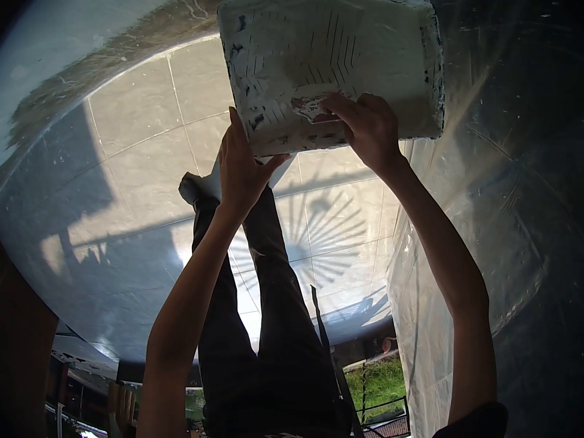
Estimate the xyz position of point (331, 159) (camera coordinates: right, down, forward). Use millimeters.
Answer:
(165, -249, 904)

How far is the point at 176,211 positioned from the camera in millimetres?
911

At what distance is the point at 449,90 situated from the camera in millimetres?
451

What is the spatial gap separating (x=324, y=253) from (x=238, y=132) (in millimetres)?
979

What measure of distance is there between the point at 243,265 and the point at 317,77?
3.341 feet

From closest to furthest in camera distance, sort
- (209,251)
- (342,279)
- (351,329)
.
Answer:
(209,251)
(342,279)
(351,329)

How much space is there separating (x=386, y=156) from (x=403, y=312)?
1.06 meters

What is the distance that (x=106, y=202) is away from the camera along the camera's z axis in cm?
80.4

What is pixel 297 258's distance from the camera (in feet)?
3.87

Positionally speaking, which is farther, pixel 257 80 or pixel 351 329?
pixel 351 329

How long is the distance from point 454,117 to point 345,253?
0.94 meters

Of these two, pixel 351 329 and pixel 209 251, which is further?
pixel 351 329

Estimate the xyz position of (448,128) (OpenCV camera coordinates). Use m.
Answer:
(0.468, -0.278, 0.511)

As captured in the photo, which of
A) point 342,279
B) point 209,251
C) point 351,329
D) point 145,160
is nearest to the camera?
point 209,251

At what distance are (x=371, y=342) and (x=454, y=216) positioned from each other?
1779 mm

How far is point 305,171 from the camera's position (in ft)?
3.00

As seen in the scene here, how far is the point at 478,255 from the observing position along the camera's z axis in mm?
433

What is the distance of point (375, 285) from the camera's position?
4.791 ft

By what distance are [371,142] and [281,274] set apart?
39.4cm

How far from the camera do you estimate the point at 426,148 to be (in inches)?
26.76

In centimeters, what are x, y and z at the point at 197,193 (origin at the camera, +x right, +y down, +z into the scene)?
(-38.4, -10.4, 85.3)

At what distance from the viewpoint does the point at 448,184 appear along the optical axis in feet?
1.90

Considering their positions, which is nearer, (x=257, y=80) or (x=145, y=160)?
(x=257, y=80)
